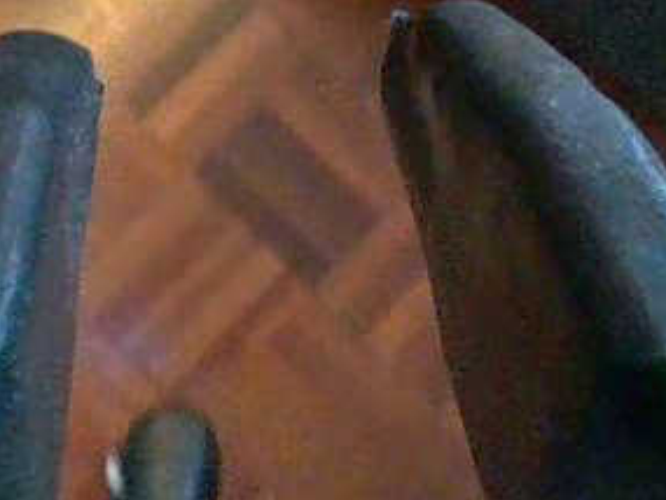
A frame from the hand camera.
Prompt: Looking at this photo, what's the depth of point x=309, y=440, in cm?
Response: About 71 centimetres from the camera.

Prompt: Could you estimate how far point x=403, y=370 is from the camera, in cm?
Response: Point x=403, y=370 sits about 72 centimetres away.

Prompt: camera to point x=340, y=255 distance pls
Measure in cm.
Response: I'd estimate 71 centimetres.

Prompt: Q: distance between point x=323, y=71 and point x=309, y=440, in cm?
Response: My estimate is 27 centimetres.

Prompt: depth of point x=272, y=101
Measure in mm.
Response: 706 millimetres.

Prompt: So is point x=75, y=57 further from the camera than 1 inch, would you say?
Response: Yes

